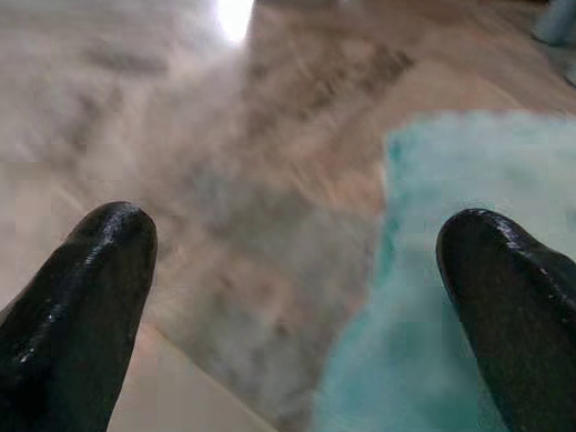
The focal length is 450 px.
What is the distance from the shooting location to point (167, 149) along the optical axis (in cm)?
75.1

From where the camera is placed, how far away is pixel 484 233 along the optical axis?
89mm

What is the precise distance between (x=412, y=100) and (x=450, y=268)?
0.91m

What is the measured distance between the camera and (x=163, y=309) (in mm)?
535

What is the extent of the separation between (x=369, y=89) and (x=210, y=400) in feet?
2.35

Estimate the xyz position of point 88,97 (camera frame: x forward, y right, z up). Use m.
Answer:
(0.819, -0.376, 0.223)

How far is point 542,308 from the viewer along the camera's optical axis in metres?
0.07

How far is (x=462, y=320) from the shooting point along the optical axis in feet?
0.31

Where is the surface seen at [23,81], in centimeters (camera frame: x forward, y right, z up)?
(82.9, -50.9, 25.8)

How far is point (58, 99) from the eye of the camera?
807 millimetres

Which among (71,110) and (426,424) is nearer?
(426,424)

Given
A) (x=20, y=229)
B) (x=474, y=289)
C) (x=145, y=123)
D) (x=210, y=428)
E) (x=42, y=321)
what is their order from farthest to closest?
(x=145, y=123) → (x=20, y=229) → (x=210, y=428) → (x=474, y=289) → (x=42, y=321)

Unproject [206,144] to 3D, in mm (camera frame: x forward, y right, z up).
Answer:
(772, -141, 123)

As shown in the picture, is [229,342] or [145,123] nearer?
[229,342]

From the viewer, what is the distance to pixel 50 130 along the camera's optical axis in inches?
29.65

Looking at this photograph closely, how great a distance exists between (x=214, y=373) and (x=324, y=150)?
1.462ft

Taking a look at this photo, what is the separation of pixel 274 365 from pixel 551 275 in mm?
462

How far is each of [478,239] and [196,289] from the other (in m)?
0.50

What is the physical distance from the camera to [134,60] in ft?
3.03

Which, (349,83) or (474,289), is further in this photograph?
(349,83)

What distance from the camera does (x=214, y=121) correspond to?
2.679ft

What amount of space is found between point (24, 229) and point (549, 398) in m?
0.65

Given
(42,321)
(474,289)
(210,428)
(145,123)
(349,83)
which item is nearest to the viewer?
(42,321)
